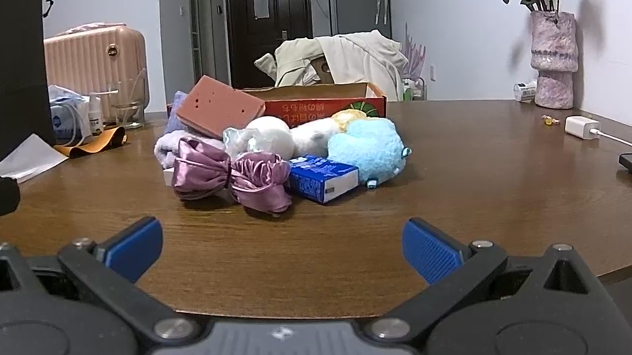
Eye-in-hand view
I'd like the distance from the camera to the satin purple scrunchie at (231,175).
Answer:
Approx. 13.7 in
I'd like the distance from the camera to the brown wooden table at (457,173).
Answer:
Approx. 15.3 in
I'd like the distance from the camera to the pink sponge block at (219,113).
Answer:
Approx. 18.5 in
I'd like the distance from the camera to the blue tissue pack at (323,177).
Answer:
Approx. 13.3 in
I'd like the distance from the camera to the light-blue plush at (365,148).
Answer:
Approx. 14.9 in
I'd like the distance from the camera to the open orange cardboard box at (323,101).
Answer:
Approx. 20.3 in
